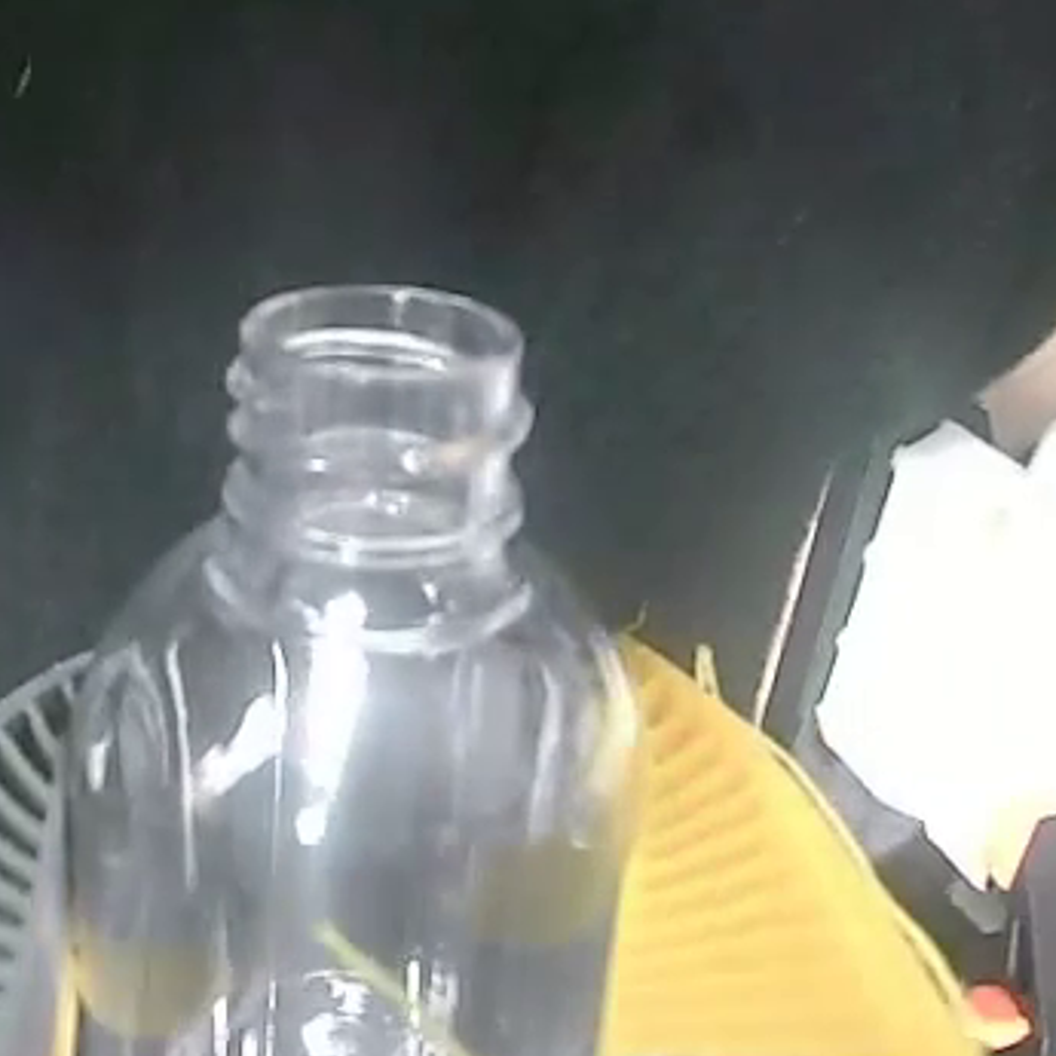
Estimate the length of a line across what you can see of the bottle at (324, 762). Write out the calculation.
True span ≈ 4.3 cm
Opposite edges: (71, 762), (632, 762)
Span in the image = 632 − 71 = 561 px
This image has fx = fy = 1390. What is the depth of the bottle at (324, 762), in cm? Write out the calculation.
Depth = focal length × true span / span in the image = 1390 × 4.3 / 561 = 10.7 cm
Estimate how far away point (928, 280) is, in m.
0.177
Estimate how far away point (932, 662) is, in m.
0.200
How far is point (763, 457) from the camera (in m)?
0.183
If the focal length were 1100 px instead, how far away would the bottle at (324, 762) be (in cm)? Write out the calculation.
Depth = focal length × true span / span in the image = 1100 × 4.3 / 561 = 8.4 cm
